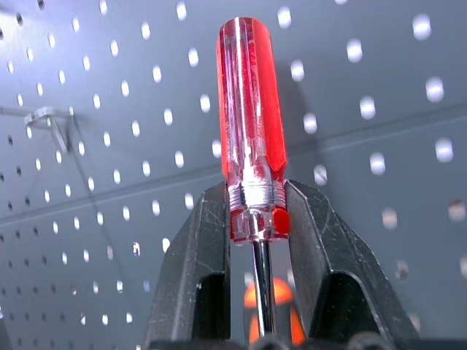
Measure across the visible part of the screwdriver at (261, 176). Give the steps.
Real size ≈ 2.0 cm
Edges: (225, 178), (283, 175)
Size in the image = √((283 − 225)² + (178 − 175)²) = 58 px
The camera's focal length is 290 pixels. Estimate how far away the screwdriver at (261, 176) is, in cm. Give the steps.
Distance from the camera = focal length × real size ÷ size in the image = 290 × 2.0 ÷ 58 = 10.0 cm
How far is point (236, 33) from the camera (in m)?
0.109
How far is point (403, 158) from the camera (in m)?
0.123
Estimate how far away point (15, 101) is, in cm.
21.1
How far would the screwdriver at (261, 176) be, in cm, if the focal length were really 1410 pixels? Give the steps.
Distance from the camera = focal length × real size ÷ size in the image = 1410 × 2.0 ÷ 58 = 48.6 cm
